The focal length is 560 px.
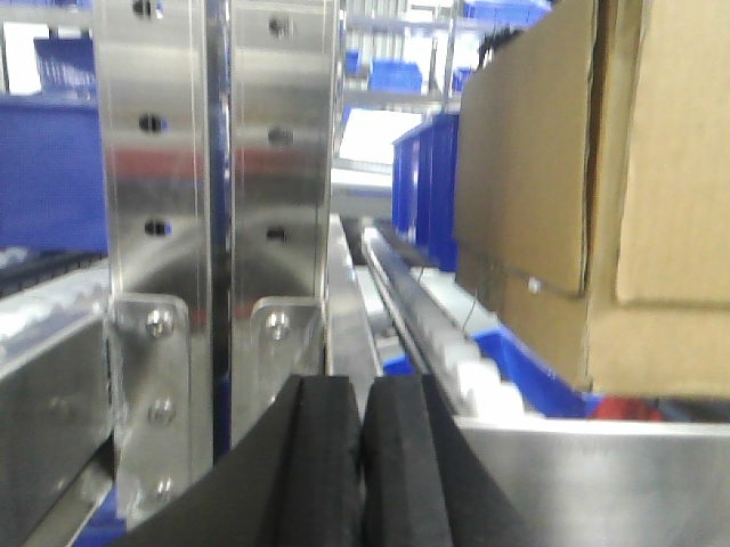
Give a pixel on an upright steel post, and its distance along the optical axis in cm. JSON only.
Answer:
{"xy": [217, 171], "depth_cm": 27.6}

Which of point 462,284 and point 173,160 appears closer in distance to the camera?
point 173,160

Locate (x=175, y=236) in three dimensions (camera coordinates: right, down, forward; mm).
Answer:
(-86, -7, 278)

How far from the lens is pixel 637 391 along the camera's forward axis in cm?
28.5

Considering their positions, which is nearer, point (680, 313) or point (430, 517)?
point (430, 517)

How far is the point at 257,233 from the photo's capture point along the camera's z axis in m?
0.286

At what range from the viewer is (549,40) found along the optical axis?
343 millimetres

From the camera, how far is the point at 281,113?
10.63 inches

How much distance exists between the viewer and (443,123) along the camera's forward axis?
2.220 ft

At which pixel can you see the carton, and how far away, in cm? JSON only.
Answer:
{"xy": [548, 171], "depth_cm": 31.9}

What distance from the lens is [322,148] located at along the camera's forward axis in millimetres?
275

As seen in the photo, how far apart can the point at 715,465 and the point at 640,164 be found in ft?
0.427

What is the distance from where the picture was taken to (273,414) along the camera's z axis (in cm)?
9.9

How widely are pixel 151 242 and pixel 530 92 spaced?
25.3 centimetres

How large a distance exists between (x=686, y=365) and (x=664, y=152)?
108 millimetres

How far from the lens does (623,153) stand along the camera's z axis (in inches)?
10.49

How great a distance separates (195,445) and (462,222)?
0.359 m

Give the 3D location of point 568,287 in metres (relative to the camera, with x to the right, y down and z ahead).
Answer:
(0.114, 0.020, 0.298)

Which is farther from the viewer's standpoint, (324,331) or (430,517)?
(324,331)
